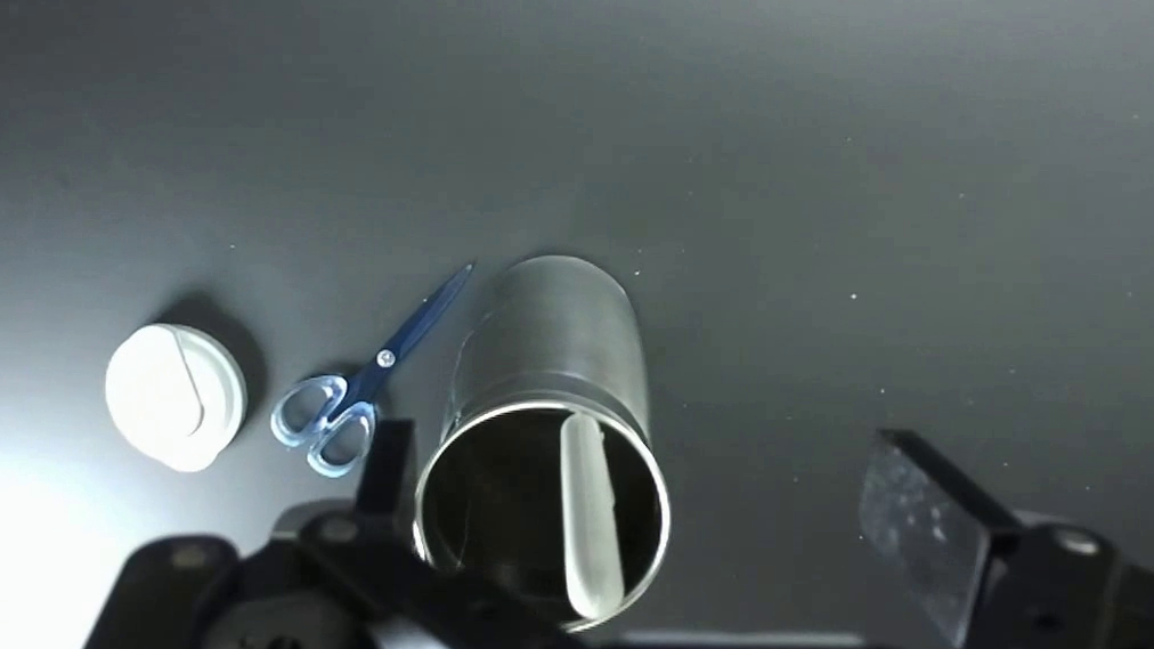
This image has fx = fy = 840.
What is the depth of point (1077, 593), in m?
0.099
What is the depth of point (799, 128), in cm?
44.9
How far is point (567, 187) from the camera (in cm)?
47.0
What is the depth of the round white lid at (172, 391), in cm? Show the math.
True size ≈ 8.6 cm
Edges: (121, 346), (228, 441)
Size in the image = √((228 - 121)² + (441 - 346)²) = 143 px
Distance = focal length × true size / size in the image = 840 × 8.6 / 143 = 50.5 cm
